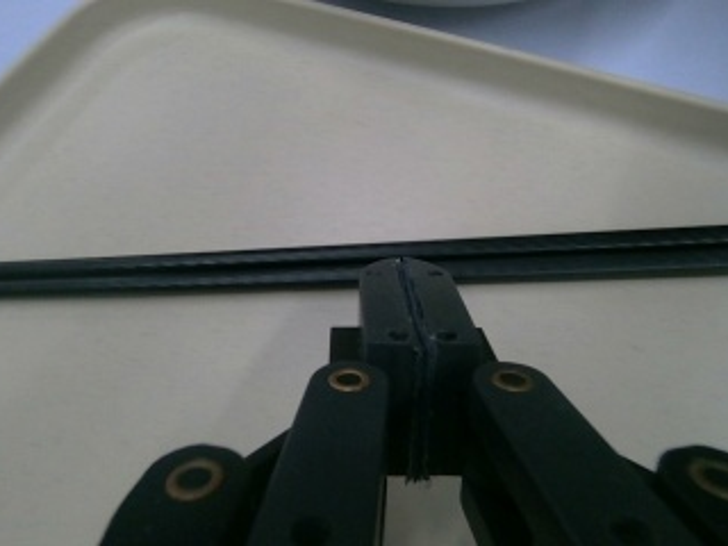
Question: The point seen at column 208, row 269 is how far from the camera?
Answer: 11.8 cm.

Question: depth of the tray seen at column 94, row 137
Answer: 13.9 cm.

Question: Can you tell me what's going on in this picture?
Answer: A black robotic gripper with closed fingers is positioned over a pale tray, with a long, thin dark object lying across the tray.

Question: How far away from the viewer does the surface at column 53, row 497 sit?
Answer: 9.9 cm.

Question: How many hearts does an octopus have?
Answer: An octopus has three hearts.

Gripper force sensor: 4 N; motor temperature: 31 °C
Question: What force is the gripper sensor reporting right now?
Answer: The gripper force sensor reads 4 N.

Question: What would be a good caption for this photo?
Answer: A closed black gripper above a long dark object on a pale tray.

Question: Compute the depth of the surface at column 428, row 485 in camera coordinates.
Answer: 9.1 cm.

